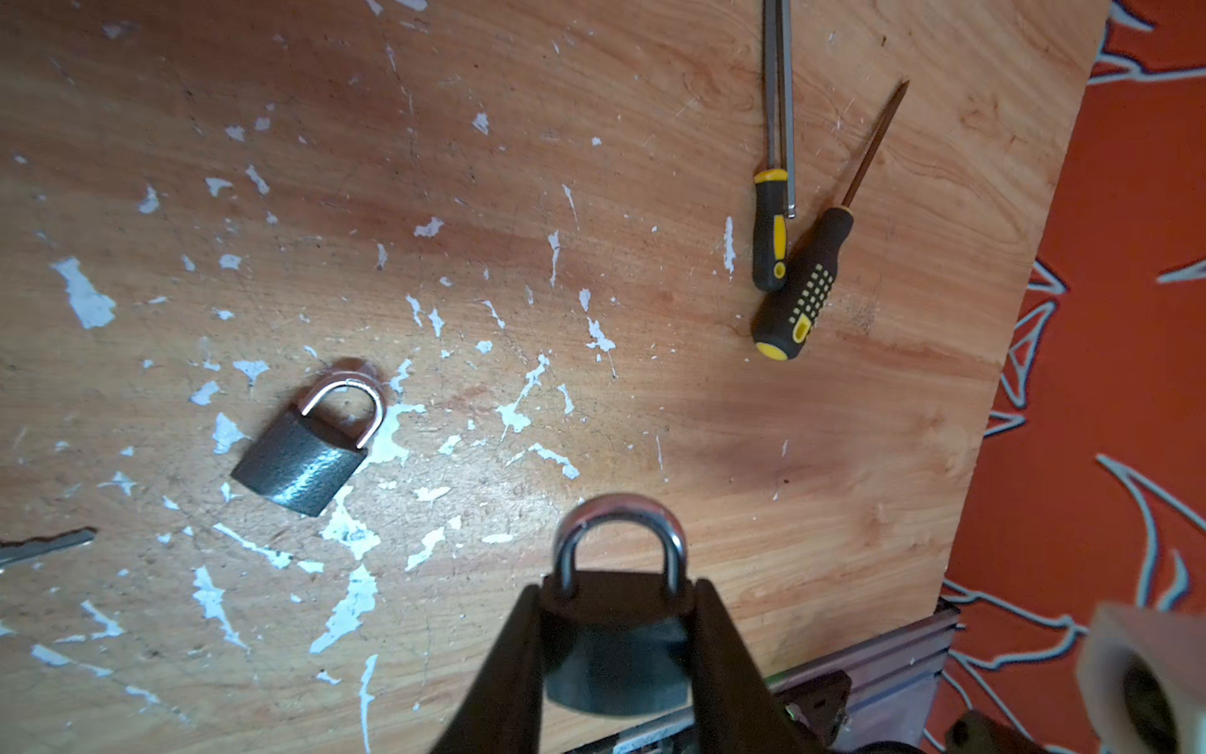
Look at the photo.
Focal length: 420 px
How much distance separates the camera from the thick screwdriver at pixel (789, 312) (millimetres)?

237 millimetres

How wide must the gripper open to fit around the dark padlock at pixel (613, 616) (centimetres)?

3.0 centimetres

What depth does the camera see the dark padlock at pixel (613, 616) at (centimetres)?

8.0 centimetres

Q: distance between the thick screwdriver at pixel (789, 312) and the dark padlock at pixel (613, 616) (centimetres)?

19.8 centimetres

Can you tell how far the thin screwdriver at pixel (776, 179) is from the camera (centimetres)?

23.2 centimetres

